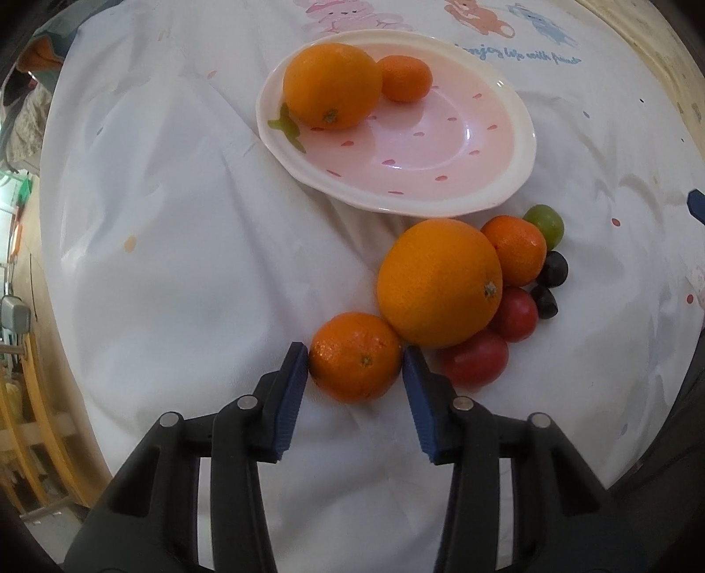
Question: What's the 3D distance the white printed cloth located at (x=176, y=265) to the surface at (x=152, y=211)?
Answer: ~43 mm.

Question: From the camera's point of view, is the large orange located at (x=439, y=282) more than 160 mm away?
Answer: Nope.

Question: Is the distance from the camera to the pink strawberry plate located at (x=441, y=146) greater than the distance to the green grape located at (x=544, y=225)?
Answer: Yep.

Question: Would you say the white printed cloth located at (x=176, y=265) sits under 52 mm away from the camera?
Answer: Nope.

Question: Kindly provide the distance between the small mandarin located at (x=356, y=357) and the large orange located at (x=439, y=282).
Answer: ~45 mm.

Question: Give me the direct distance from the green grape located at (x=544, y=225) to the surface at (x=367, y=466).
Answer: ~175 mm.

